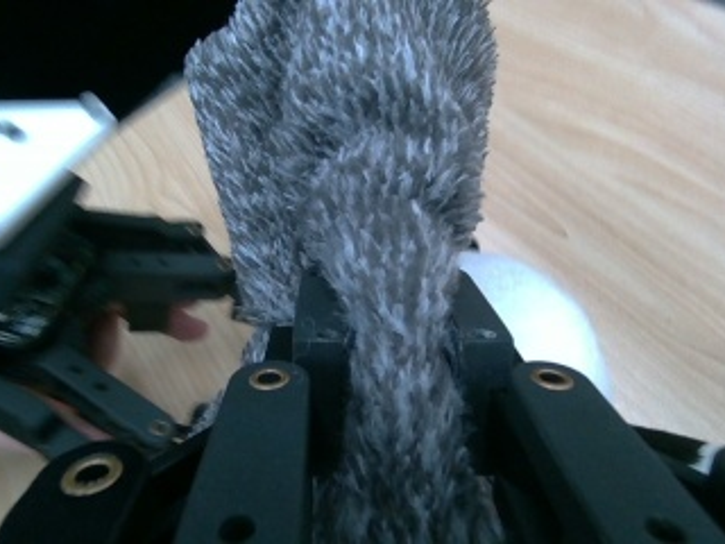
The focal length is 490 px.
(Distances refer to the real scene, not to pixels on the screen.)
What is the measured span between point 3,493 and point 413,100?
0.319 m

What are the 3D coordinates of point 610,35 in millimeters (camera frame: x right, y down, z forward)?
(163, -156, 329)

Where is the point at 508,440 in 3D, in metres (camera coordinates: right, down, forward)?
(0.021, 0.024, 0.071)

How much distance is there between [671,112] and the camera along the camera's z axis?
0.292 meters

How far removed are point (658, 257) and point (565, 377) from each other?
218mm

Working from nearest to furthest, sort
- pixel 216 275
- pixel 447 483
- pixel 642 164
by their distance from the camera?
pixel 447 483
pixel 216 275
pixel 642 164

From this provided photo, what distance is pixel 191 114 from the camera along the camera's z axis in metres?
0.380

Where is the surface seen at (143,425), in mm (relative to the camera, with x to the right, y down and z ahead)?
(-68, 47, 149)

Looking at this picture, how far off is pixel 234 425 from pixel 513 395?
39mm

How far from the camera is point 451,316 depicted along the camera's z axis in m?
0.081

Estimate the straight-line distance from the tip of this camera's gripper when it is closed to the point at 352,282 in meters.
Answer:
0.033

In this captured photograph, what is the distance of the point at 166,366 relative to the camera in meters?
0.284

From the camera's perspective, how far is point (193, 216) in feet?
1.085

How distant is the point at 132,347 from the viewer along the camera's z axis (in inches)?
11.56

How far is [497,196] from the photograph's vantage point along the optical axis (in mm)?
290

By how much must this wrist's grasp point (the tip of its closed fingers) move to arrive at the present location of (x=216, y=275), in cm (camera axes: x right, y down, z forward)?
(-6.4, -0.5, 8.6)

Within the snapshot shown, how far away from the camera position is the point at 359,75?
86 mm

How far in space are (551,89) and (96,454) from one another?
332 millimetres

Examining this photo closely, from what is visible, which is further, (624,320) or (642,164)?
(642,164)

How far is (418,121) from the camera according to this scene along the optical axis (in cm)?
8.5

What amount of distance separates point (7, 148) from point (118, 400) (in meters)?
0.083

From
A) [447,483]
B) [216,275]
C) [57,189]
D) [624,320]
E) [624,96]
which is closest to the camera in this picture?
[447,483]

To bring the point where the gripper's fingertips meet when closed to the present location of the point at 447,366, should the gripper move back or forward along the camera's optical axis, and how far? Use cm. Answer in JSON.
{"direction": "back", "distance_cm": 3.6}

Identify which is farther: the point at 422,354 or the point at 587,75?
the point at 587,75

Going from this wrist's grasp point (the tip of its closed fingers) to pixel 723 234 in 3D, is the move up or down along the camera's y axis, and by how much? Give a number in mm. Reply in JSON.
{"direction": "up", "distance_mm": 25}

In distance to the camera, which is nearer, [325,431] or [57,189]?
[325,431]
